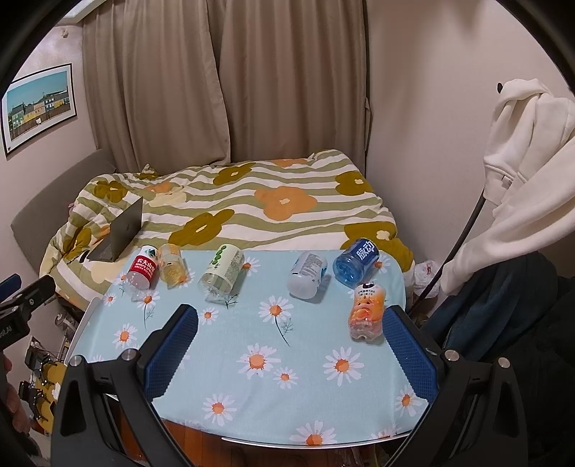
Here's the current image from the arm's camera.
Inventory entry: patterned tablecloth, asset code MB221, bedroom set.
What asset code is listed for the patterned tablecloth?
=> The listed asset code is MB221.
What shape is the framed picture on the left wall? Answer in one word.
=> Rectangular
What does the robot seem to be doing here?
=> It seems to be getting ready to handle the bottles spread out on the table.
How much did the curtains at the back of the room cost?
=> I can't tell what the curtains cost from a photo.
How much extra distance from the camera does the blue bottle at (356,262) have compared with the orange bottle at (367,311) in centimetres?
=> 7.9
